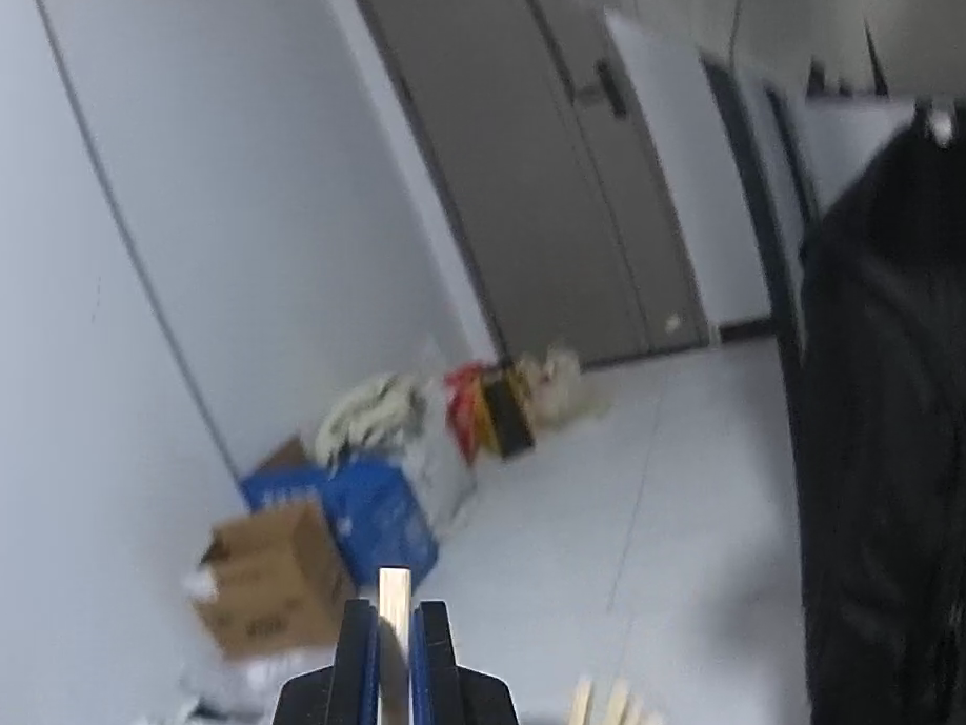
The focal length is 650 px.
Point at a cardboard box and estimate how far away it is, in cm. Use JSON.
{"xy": [275, 583], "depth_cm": 114.1}
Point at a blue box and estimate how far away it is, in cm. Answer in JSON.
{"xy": [375, 517], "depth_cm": 139.8}
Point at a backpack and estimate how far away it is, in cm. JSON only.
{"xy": [924, 383], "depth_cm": 22.6}
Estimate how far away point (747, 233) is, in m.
1.947
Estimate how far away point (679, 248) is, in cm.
210.2
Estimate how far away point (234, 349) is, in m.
1.502
